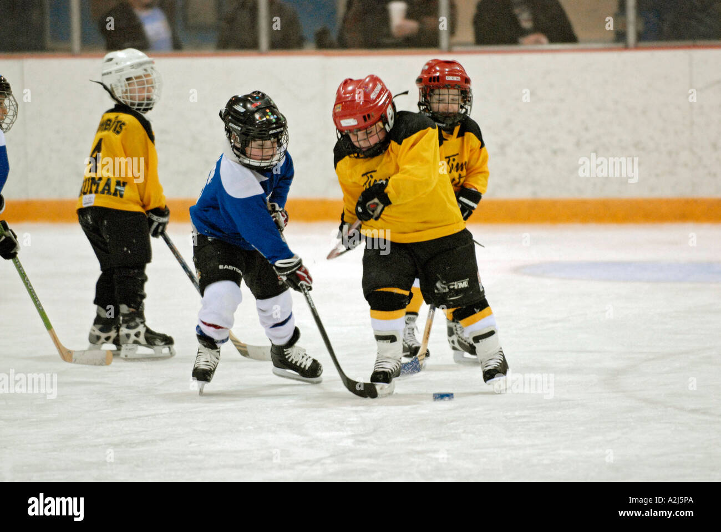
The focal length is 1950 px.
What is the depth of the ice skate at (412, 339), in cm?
769.9
